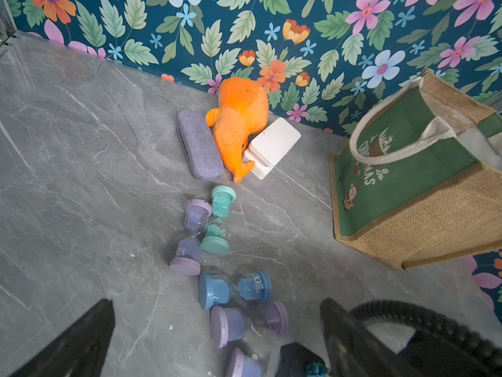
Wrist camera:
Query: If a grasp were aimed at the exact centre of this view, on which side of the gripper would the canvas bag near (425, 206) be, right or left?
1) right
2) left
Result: 1) right
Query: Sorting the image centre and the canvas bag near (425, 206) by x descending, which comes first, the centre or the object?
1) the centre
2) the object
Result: 2) the object
